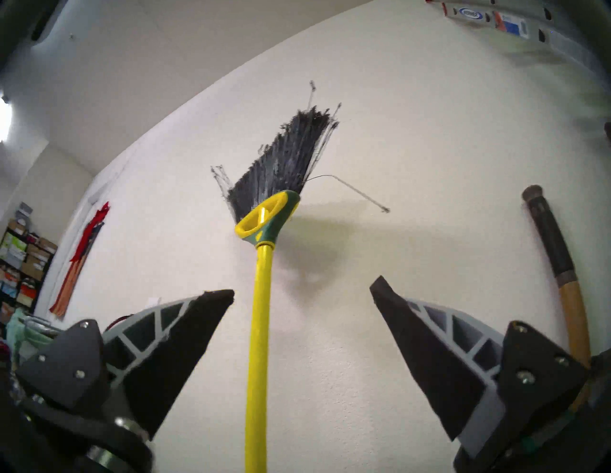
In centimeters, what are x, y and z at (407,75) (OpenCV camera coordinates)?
(35.3, -52.6, 70.8)

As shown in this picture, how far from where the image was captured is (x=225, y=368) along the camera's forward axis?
1.584 feet

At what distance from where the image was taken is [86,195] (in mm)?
2736

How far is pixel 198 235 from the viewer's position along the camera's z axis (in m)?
0.80

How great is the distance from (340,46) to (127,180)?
73.38 inches

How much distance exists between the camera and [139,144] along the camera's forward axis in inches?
91.96

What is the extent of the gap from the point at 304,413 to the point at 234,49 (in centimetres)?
233.6

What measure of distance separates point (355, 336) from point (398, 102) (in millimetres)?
657

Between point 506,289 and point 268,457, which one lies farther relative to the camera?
point 268,457

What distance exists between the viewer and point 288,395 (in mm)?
397

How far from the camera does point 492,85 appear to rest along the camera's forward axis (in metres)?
0.52

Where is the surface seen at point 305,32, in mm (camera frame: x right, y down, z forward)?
(25, -1502, 1555)

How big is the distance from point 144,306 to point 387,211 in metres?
0.83

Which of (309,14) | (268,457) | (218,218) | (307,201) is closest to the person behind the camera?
(268,457)

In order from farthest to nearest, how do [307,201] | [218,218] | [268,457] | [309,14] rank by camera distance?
[309,14]
[218,218]
[307,201]
[268,457]

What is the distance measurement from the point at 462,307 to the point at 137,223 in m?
1.41

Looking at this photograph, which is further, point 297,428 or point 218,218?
point 218,218

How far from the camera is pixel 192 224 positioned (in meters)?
0.85

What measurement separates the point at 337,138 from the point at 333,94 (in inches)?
11.11

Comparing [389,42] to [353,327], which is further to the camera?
[389,42]

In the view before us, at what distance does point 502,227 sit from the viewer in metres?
0.37

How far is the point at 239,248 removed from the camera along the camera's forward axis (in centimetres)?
65.9

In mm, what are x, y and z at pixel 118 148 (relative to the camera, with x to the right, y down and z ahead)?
(-2402, -1091, 2695)
